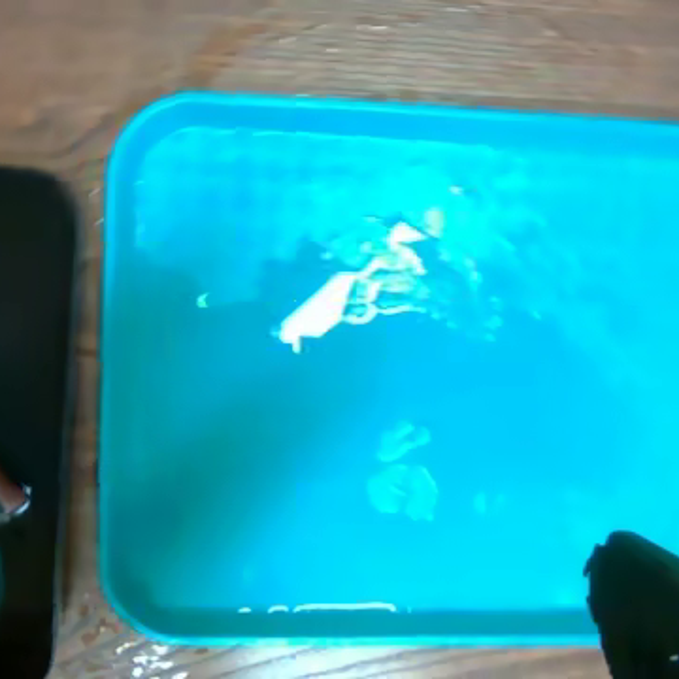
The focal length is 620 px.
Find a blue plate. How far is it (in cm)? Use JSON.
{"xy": [461, 310], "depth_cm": 35.7}
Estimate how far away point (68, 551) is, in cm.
34.8
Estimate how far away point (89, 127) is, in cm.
33.7
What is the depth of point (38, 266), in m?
0.337
